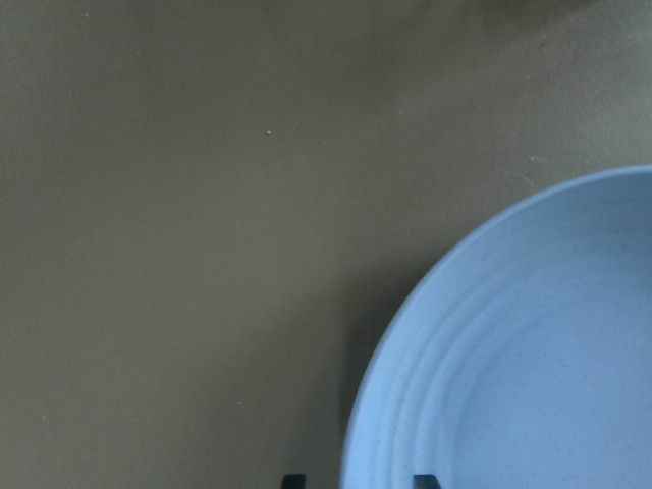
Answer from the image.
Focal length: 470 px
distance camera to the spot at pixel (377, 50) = 18.7cm
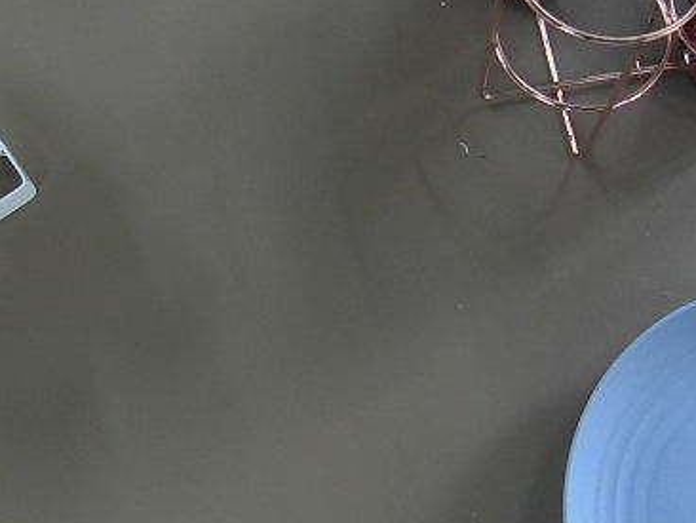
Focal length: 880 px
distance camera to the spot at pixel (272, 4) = 50.2cm
